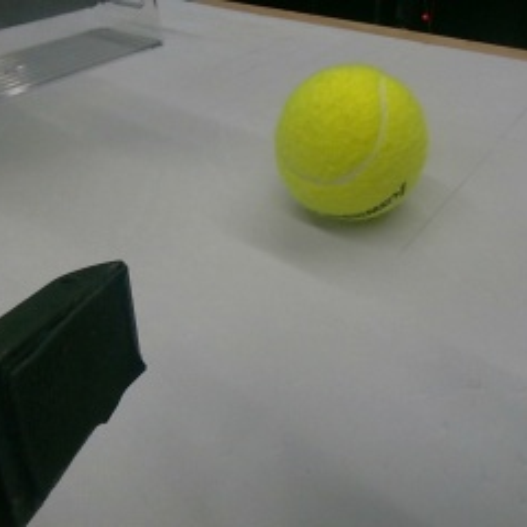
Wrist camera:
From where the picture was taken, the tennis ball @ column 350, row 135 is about 0.178 meters away.
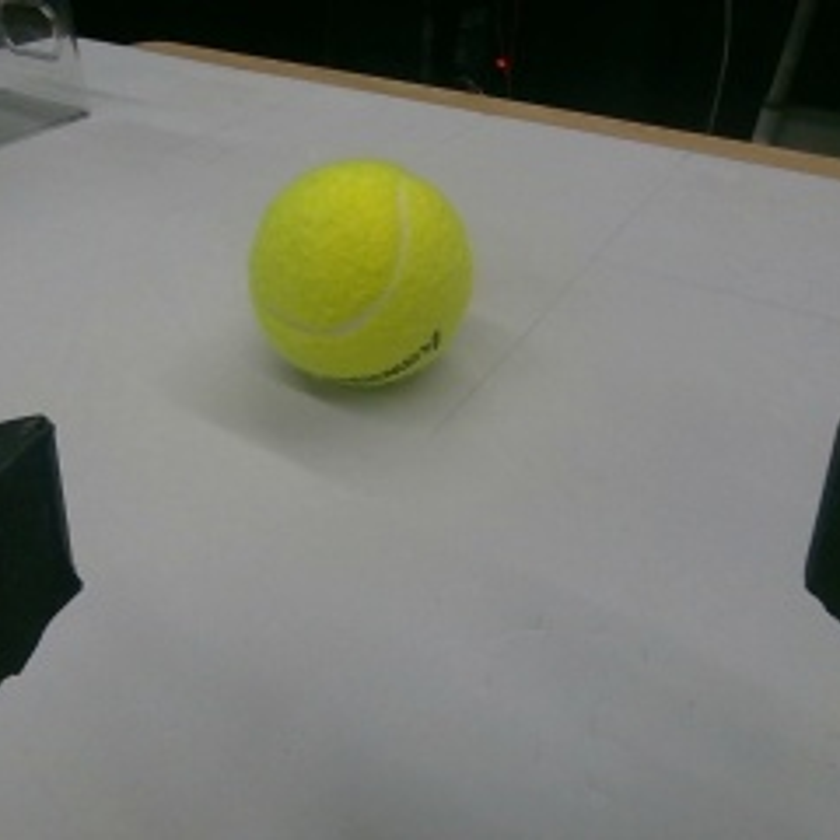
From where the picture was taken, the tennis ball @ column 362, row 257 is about 0.196 meters away.
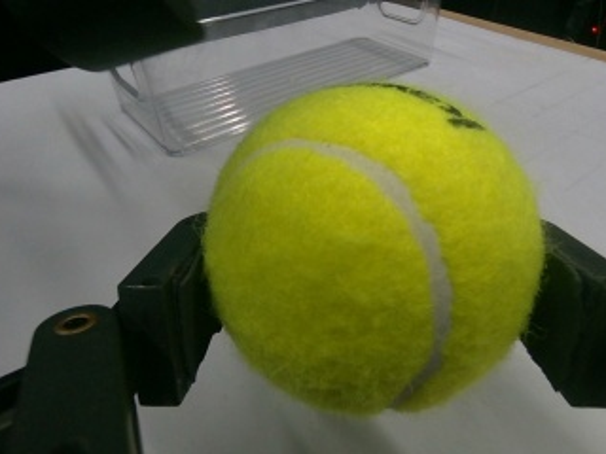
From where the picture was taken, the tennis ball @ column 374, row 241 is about 0.049 meters away.
